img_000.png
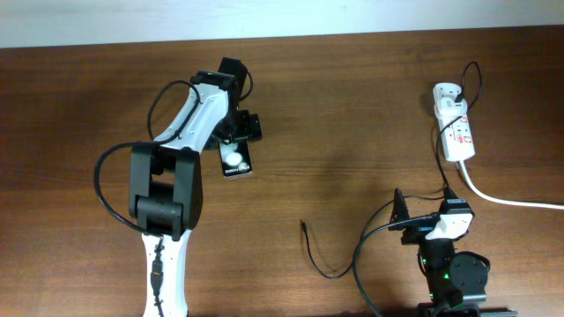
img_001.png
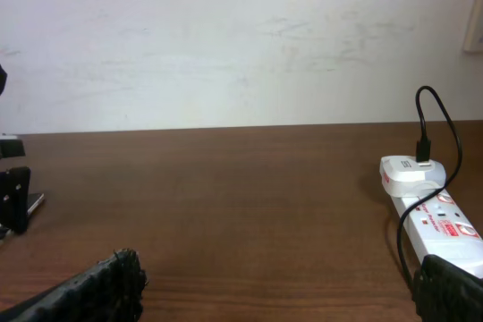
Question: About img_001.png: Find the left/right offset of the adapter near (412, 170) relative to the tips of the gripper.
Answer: I'd say 152mm right.

